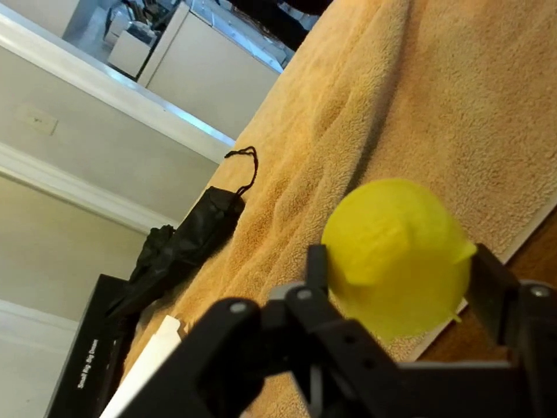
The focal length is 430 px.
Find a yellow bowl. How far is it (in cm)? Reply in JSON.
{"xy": [393, 244], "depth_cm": 14.1}
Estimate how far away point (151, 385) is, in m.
0.088
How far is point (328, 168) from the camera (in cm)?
36.4
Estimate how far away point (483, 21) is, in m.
0.315
